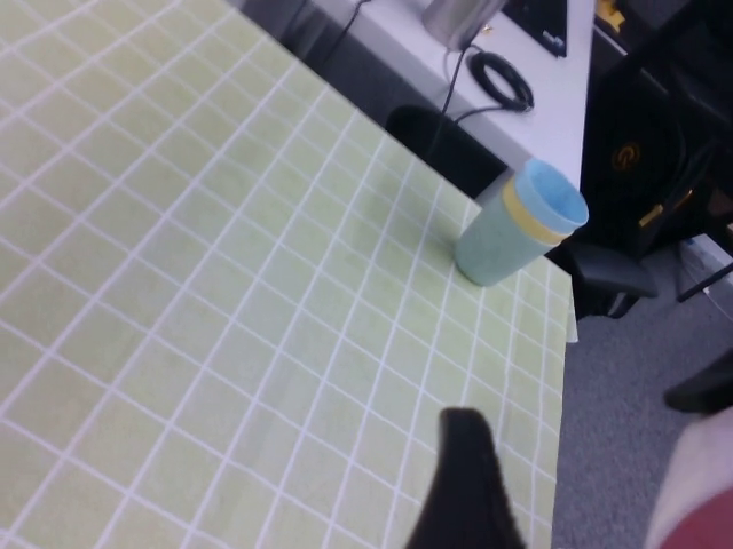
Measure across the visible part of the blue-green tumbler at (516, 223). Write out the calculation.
Actual span ~ 12.5 cm
Edge pixels: (459, 270), (570, 181)
Span in the image = sqrt((570 - 459)**2 + (270 - 181)**2) = 142 px
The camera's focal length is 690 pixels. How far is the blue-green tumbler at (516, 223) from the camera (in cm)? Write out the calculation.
Distance from the camera = focal length * actual span / span in the image = 690 * 12.5 / 142 = 60.7 cm
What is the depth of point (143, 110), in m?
0.534
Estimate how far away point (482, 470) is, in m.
0.091
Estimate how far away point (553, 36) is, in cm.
119.5
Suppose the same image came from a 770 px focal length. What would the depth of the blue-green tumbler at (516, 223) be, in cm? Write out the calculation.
Distance from the camera = focal length * actual span / span in the image = 770 * 12.5 / 142 = 67.8 cm
